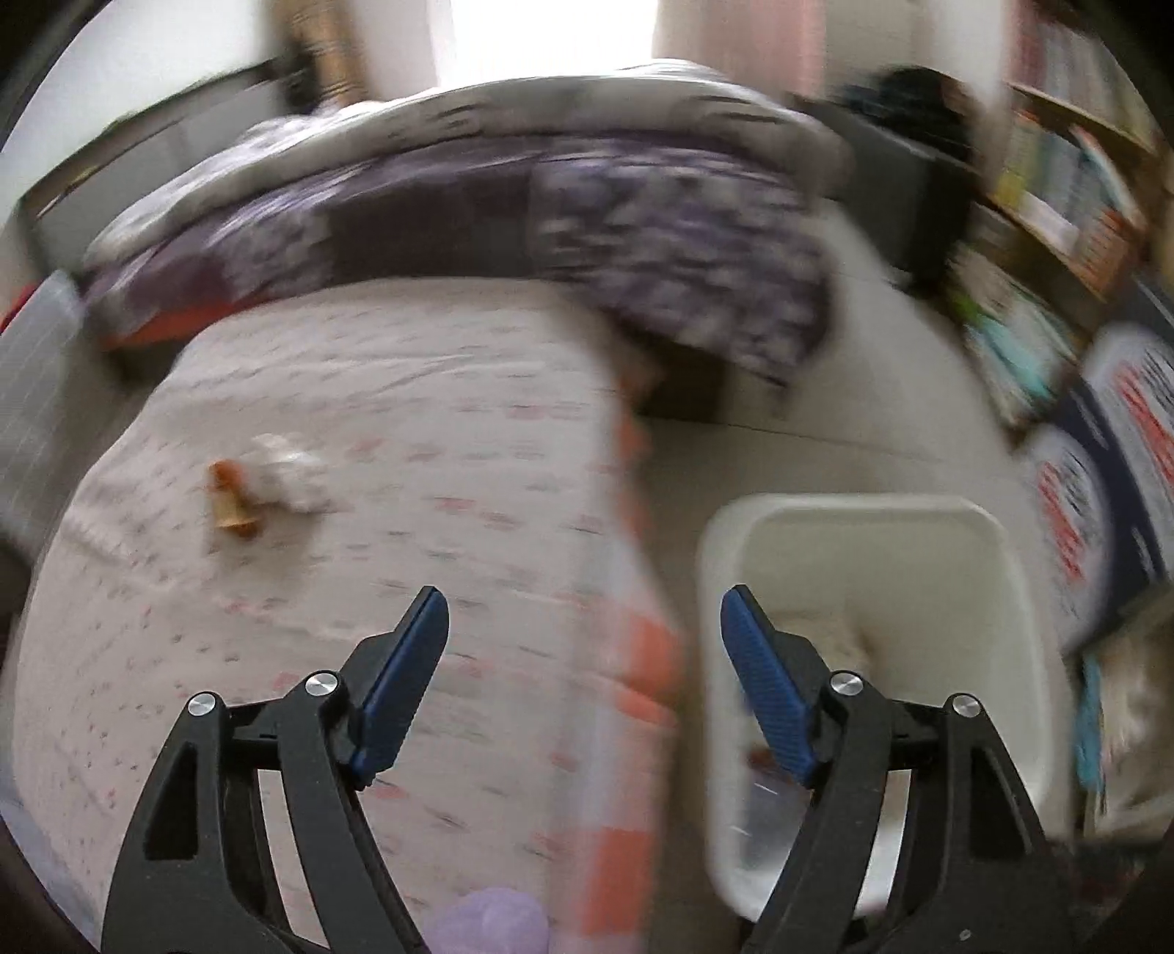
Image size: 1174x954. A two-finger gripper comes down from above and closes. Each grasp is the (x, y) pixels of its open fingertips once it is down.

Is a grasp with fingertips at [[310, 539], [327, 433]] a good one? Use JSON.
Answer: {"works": false, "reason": "slips"}

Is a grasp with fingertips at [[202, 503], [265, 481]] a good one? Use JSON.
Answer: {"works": false, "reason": "finger_hits_object"}

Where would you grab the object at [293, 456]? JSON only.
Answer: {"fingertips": [[212, 532], [305, 443]]}

